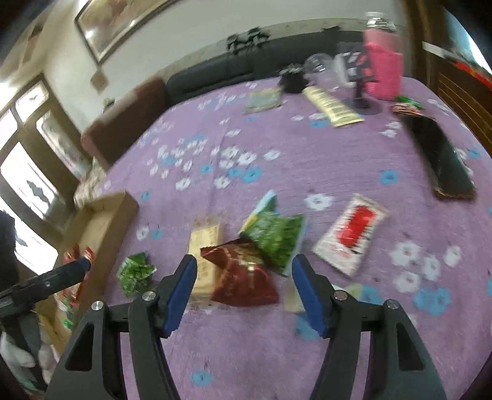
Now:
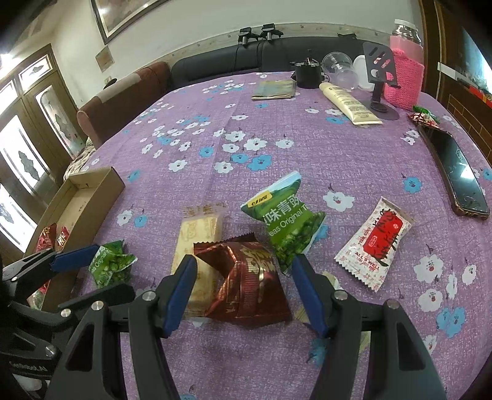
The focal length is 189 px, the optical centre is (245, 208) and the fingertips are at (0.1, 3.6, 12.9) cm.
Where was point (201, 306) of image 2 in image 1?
[209, 296]
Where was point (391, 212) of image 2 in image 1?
[364, 206]
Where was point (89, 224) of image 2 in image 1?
[111, 242]
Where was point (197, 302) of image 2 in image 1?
[206, 294]
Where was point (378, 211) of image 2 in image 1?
[352, 207]
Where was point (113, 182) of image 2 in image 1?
[129, 203]
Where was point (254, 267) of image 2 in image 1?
[245, 262]
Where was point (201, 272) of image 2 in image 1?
[208, 270]
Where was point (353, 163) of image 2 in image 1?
[332, 164]
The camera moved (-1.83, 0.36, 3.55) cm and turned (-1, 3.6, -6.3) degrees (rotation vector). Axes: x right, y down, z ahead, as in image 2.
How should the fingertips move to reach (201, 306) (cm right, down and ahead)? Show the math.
Same point in image 1: (209, 296)
Lens distortion: large, but it mostly cancels out here
Without the rotation = (209, 296) rotated by (1, -3.6, 6.3) degrees = (187, 288)
Parallax in y = 288 - 306 = -18 px
Pixels from centre = 288 - 208 = 80 px
Depth = (focal length · move down - pixels from centre · move ahead) / parallax = (189 · 0.36 - 80 · 3.55) / (-18) = (68.04 - 284) / (-18) = -215.96 / (-18) = 12.0 cm
Right of the camera ≈ -3.1 cm
Down from the camera ≈ 7.1 cm
From the fingertips = (right, down, depth) - fingertips = (-3.1, 7.1, 12.0) - (0.1, 3.6, 12.9) = (-3.2, 3.5, -0.9) cm
Between the fingers? no
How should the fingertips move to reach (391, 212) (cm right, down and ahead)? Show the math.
Same point in image 1: (364, 206)
Lens distortion: too large to triangulate
Estimated depth ≈ 11.7 cm
Right of the camera ≈ 11.6 cm
Down from the camera ≈ 0.3 cm
From the fingertips = (right, down, depth) - fingertips = (11.6, 0.3, 11.7) - (0.1, 3.6, 12.9) = (11.5, -3.3, -1.2) cm
Between the fingers? no
